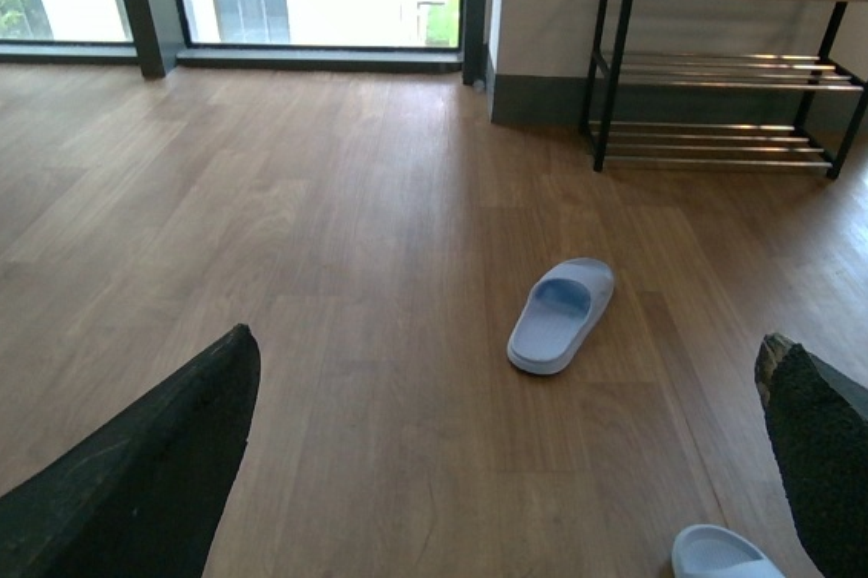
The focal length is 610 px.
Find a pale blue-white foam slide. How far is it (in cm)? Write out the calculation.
Location: (568, 301)
Edges: (529, 294), (588, 333)
Size in the image = sqrt((588 - 529)^2 + (333 - 294)^2) = 71 px
Real size ≈ 9.5 cm
Depth = focal length * real size / size in the image = 610 * 9.5 / 71 = 81.6 cm
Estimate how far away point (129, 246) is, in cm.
98.0
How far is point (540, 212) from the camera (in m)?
1.077
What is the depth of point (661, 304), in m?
0.869
